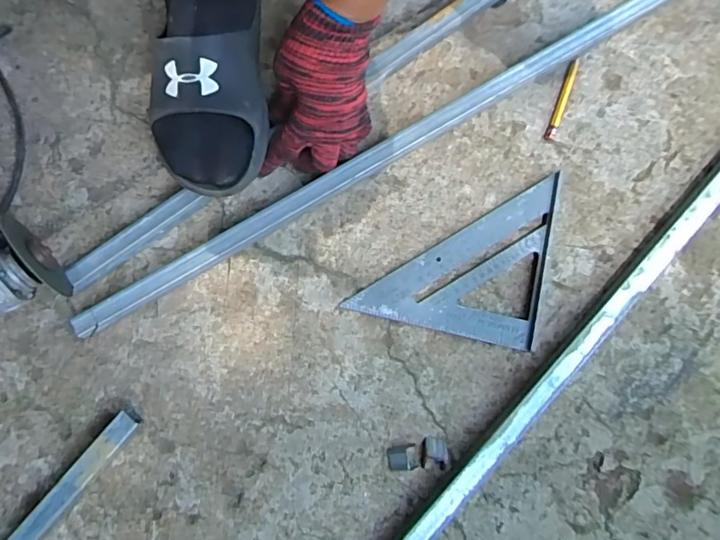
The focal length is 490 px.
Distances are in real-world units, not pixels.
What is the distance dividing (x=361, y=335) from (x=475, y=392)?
116 millimetres

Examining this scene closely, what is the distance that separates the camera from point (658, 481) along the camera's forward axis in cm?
45.9

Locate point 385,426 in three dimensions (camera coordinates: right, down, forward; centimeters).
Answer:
(2.2, 14.2, 45.2)

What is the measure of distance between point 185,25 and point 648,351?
51.3cm

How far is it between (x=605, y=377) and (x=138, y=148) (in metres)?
0.506

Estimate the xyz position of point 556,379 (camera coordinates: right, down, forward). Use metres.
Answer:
(0.172, 0.097, 0.451)

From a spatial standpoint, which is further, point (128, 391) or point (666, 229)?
point (666, 229)

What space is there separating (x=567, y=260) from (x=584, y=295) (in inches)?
1.45

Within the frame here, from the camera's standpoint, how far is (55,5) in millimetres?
516

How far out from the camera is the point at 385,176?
50.1 centimetres

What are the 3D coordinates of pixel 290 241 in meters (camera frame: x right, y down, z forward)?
(-0.069, -0.028, 0.482)

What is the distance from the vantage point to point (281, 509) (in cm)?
43.0

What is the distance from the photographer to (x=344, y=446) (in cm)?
44.6

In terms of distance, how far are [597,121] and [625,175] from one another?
6.2cm

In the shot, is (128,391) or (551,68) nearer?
(128,391)

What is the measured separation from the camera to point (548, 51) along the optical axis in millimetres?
518

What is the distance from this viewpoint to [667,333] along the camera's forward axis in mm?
489

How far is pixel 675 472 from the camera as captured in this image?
0.462 metres

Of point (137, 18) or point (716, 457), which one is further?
point (137, 18)

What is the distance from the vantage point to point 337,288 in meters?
0.477

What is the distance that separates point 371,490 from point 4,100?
0.539m
